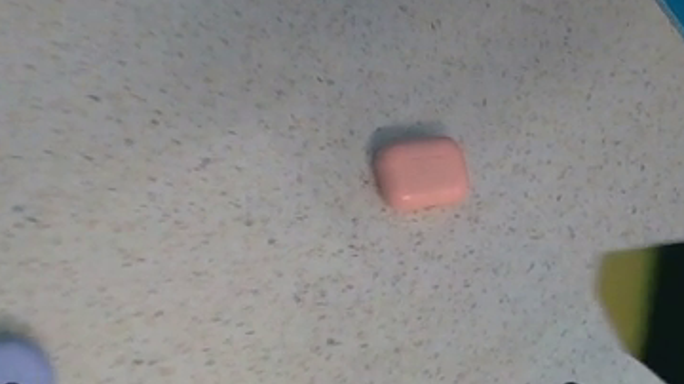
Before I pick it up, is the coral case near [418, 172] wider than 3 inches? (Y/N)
N

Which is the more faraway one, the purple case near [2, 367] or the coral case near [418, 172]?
The coral case

